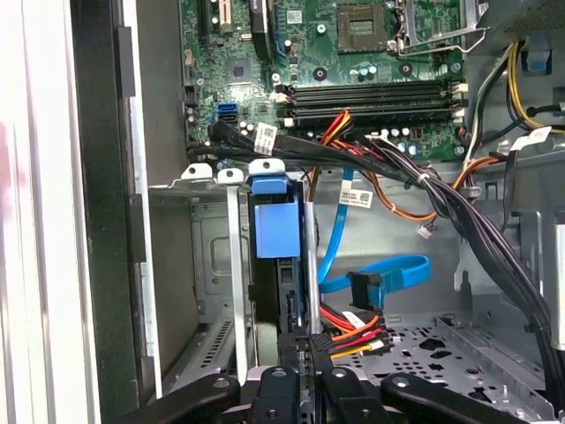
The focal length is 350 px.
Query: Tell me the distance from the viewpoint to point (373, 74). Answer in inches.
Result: roughly 12 in
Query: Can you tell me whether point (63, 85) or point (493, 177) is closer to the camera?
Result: point (493, 177)
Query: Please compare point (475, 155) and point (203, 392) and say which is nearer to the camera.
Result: point (203, 392)
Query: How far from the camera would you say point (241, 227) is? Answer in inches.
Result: roughly 7 in
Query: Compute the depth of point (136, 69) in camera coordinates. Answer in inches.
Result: roughly 6 in
